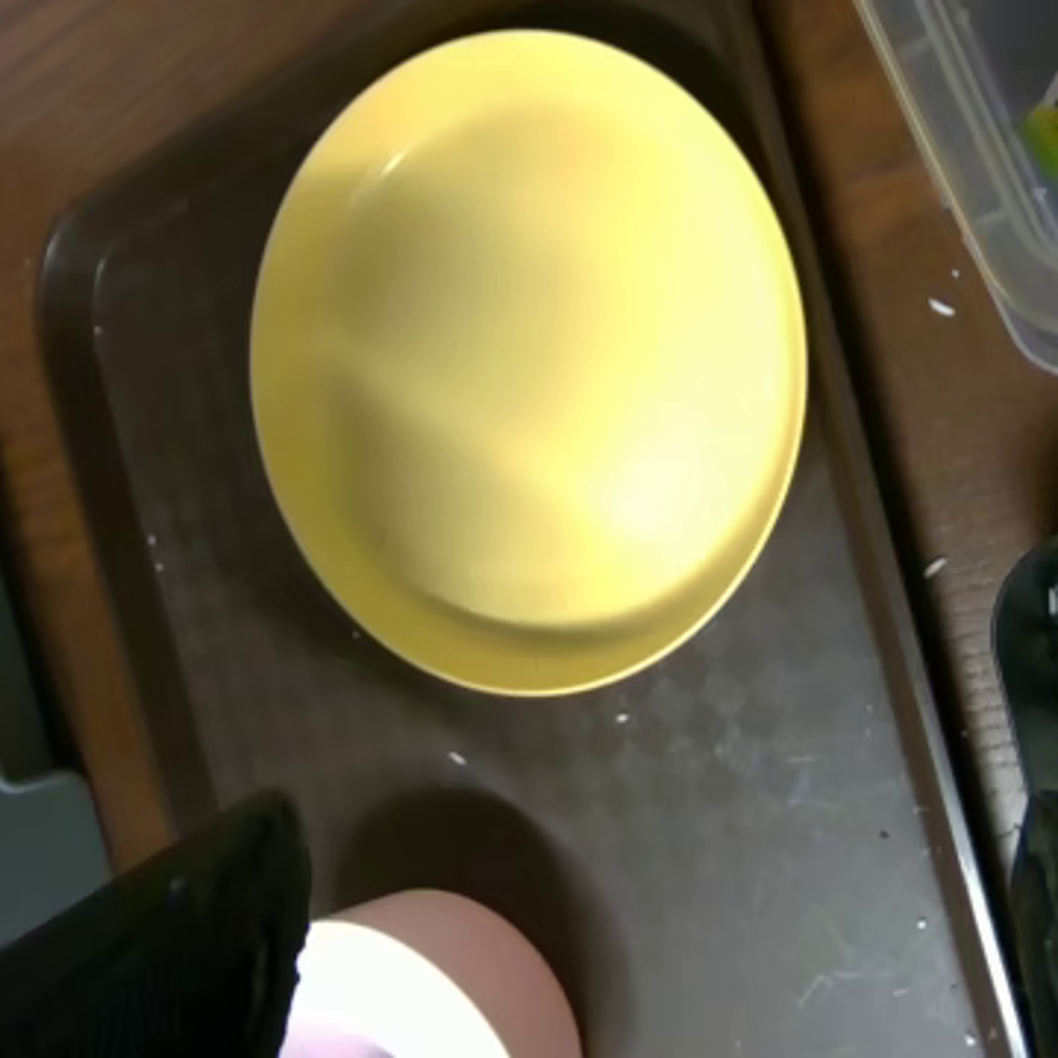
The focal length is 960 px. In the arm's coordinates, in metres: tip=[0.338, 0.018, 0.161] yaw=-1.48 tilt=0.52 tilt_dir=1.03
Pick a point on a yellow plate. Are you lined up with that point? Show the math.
Yellow plate: at (530, 365)
Going straight down, the gripper lands at: (927, 584)
Gap right in the image ≈ -0.116 m
Gap up in the image ≈ 0.056 m
Image right, in the arm's axes = (cos(yaw), sin(yaw)) = (cos(-1.48), sin(-1.48)) = (0.091, -0.996)
Image up, in the arm's axes = (-sin(yaw), cos(yaw)) = (0.996, 0.091)
Move = gap right × image right + gap up × image up = -0.116 × (0.091, -0.996) + 0.056 × (0.996, 0.091) = (0.045, 0.121) m
Target = tip + move = (0.338, 0.018) + (0.045, 0.121) = (0.383, 0.139) m
Length of the move = √(0.045² + 0.121²) = 0.129 m
Lined up (within 0.02 m)? 0.129 ≥ 0.02, so no
